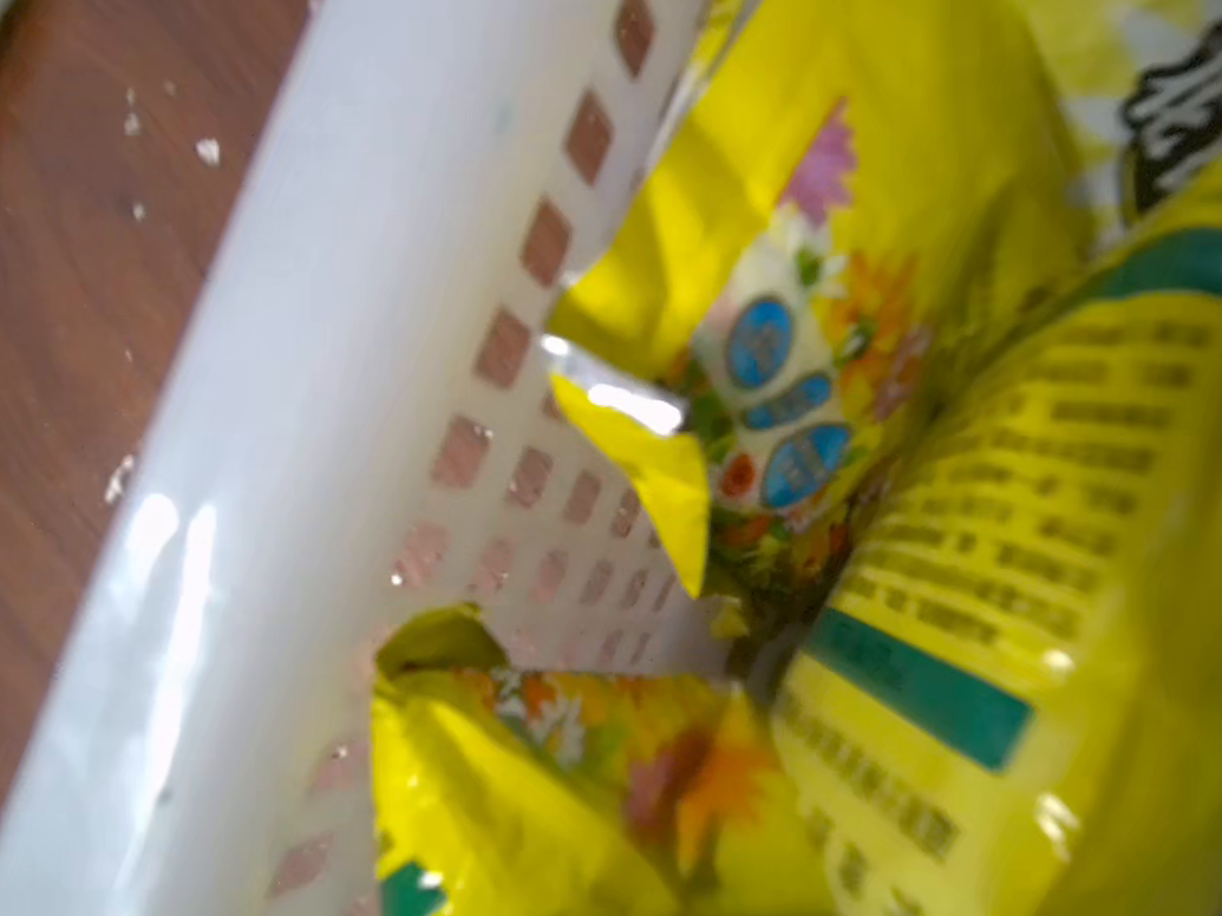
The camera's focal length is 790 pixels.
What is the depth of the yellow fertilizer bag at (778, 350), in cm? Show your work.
Actual size ≈ 7.1 cm
Opposite edges: (661, 543), (990, 3)
Apparent size = √((990 − 661)² + (543 − 3)²) = 632 px
Depth = focal length × actual size ÷ apparent size = 790 × 7.1 ÷ 632 = 8.9 cm
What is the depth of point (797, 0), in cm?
8.0
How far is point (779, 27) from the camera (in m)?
0.080
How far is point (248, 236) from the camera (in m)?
0.066
